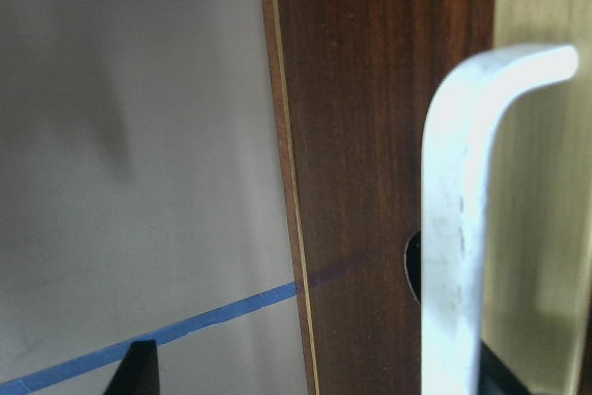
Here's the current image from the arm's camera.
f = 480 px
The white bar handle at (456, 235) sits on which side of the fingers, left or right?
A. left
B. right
B
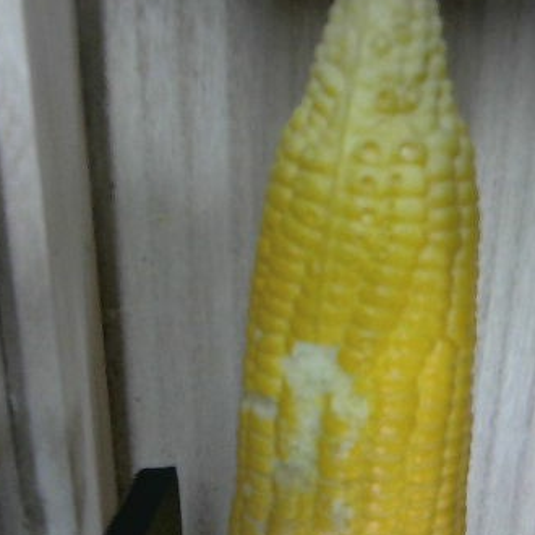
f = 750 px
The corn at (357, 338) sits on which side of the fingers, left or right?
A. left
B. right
A
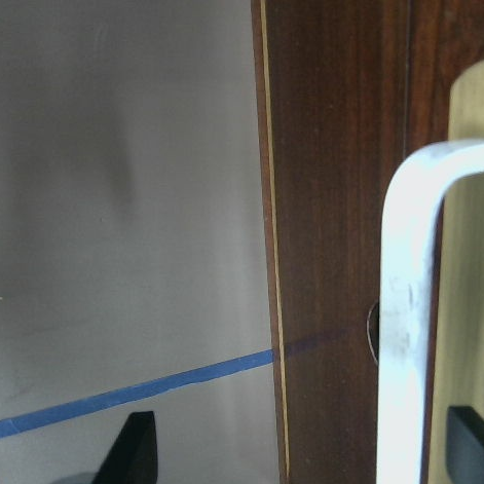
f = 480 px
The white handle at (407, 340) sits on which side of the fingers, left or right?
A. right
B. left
A
